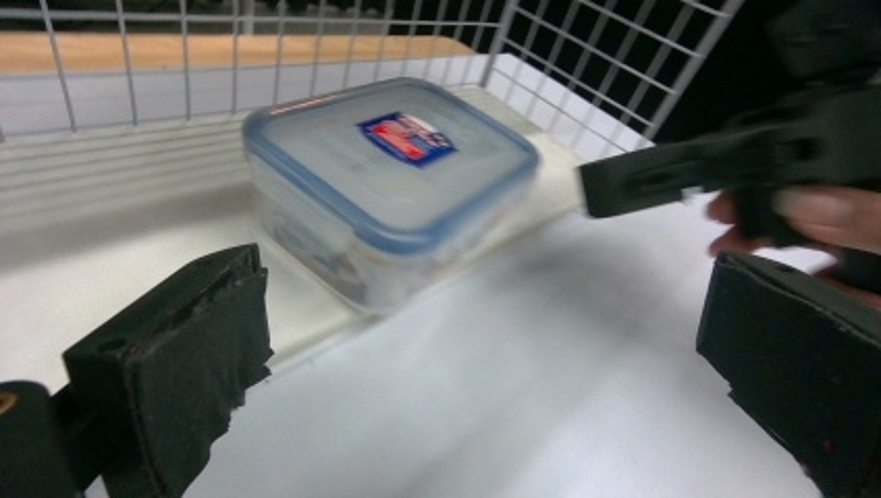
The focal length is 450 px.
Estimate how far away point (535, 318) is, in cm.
23.6
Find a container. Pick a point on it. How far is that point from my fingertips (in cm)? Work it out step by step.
Where the fingertips would meet: at (478, 279), depth ≈ 11.4 cm
Container: at (389, 187), depth ≈ 17.2 cm
Forward = object depth - fingertip depth = 17.2 - 11.4 = 5.8 cm
Right of the fingertips ≈ -2.9 cm
Down from the fingertips ≈ -3.1 cm
Total distance = √(forward² + right² + down²) = √(5.8² + (-2.9)² + (-3.1)²) = 7.2 cm
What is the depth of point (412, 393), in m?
0.183
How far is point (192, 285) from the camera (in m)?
0.073
